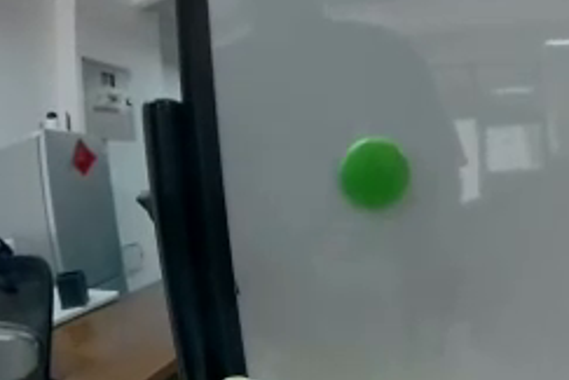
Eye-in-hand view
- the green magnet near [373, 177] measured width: 3.6 centimeters
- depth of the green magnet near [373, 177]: 17.0 centimeters
